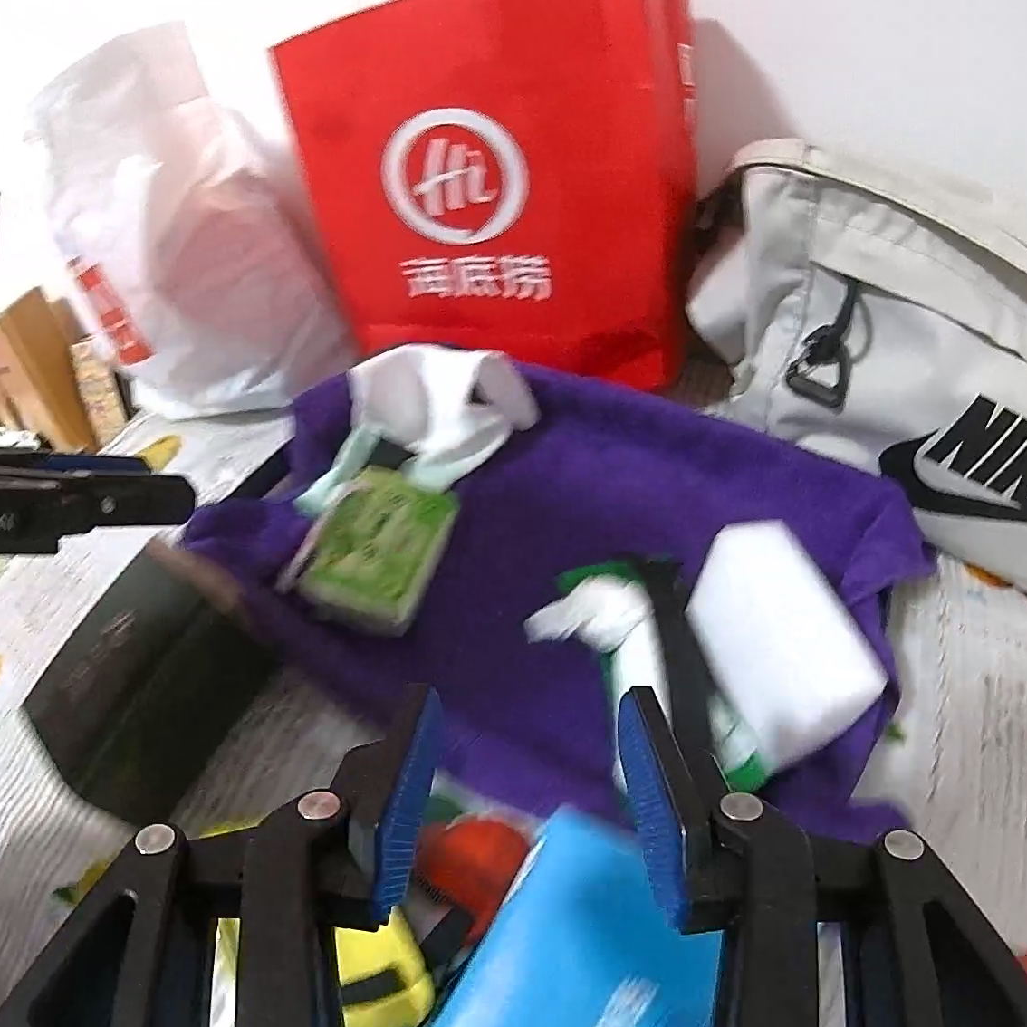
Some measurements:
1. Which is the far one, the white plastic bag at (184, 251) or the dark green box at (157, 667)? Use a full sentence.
Comparing the dark green box at (157, 667) and the white plastic bag at (184, 251), the more distant object is the white plastic bag.
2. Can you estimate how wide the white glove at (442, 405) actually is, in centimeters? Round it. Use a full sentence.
The real-world width of the white glove at (442, 405) is close to 8 centimeters.
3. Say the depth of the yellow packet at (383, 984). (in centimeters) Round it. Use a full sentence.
In this image, the depth of the yellow packet at (383, 984) is roughly 15 centimeters.
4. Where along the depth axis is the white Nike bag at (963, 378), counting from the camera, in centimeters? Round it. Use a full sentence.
The distance from the camera to the white Nike bag at (963, 378) is 19 centimeters.
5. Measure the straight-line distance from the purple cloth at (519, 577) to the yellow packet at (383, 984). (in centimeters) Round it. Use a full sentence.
Going straight from the purple cloth at (519, 577) to the yellow packet at (383, 984) covers 19 centimeters.
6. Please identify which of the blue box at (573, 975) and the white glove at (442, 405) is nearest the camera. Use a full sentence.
Between the blue box at (573, 975) and the white glove at (442, 405), the one that comes first in depth is the blue box.
